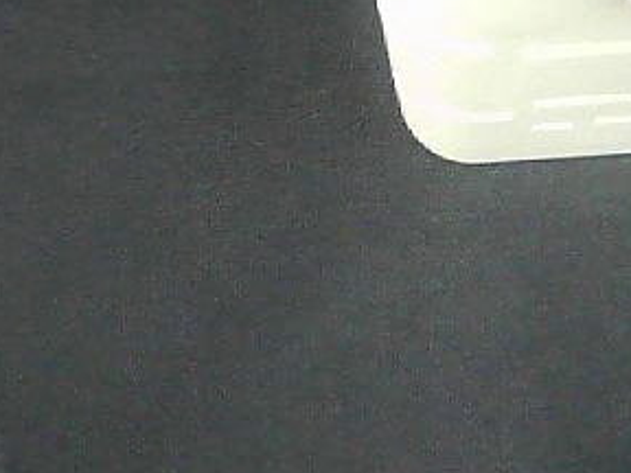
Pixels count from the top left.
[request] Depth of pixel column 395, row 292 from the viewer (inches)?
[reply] That's 18.3 inches.
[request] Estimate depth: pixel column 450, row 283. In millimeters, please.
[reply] 463 millimeters, roughly.
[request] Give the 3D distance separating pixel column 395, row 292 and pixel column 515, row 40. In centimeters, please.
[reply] I'd say 15.8 centimeters.
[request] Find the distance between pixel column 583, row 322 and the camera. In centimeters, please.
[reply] Roughly 45.3 centimeters from the viewpoint.
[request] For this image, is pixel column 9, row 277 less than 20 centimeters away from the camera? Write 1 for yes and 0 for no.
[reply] 0
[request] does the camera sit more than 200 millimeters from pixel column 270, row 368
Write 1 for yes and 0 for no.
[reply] 1
